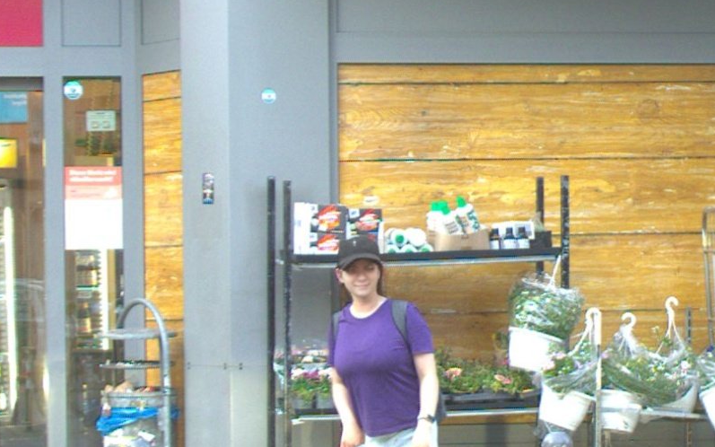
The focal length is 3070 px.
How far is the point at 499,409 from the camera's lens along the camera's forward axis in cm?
1440

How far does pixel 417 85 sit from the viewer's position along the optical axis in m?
14.9

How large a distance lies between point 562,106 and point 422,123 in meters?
0.69

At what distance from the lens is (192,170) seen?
15.6m

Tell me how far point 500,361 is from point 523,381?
56 cm

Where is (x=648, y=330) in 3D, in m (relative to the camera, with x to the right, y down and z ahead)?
(1.41, 0.52, 14.95)

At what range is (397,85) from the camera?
1488 cm

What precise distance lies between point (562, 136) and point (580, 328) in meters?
1.19

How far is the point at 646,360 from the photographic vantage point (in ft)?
46.5

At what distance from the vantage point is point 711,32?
594 inches

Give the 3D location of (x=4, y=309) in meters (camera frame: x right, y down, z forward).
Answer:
(-2.16, 0.52, 18.83)

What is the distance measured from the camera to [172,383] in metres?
15.6

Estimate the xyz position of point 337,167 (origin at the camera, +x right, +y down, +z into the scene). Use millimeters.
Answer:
(-94, -267, 14750)

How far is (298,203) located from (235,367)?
85 cm

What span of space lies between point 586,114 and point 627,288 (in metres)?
0.87

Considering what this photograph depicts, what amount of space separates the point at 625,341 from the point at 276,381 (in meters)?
1.67

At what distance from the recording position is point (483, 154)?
48.9ft

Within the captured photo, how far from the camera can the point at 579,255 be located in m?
14.3
